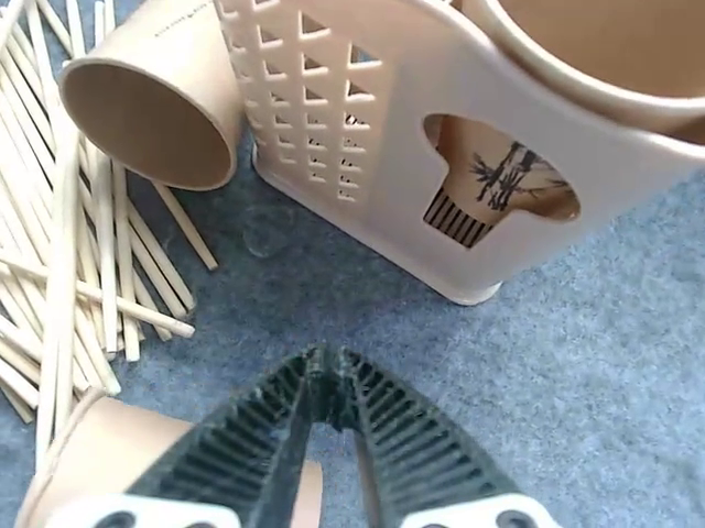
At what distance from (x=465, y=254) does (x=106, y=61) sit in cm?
15.2

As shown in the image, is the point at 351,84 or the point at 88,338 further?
the point at 88,338

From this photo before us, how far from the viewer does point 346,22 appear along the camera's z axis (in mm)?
119

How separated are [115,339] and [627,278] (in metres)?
0.248

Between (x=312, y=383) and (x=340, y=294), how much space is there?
127 mm

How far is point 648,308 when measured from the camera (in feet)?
0.841

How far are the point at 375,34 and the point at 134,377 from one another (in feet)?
0.596

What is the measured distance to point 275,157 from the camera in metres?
0.227

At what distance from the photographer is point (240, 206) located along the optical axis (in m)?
0.249

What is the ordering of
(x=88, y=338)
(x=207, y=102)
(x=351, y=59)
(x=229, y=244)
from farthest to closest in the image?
(x=229, y=244), (x=88, y=338), (x=207, y=102), (x=351, y=59)

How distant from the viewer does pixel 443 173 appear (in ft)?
0.510

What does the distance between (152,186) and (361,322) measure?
0.406 feet

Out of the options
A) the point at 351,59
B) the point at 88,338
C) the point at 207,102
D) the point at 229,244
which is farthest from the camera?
the point at 229,244

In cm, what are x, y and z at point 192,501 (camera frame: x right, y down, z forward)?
(-2.7, 3.7, 7.7)

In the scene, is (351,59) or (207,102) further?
(207,102)

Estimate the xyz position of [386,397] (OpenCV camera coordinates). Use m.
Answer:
(0.005, 0.029, 0.107)

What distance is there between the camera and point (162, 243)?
9.42 inches

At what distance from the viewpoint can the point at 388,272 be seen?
248mm

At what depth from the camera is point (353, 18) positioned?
116 mm

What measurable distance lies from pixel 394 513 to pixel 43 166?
24.4 cm

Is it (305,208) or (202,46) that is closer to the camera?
(202,46)

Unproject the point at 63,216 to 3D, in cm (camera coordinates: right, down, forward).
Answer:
(-13.3, -2.2, 22.0)

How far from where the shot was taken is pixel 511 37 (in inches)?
3.80
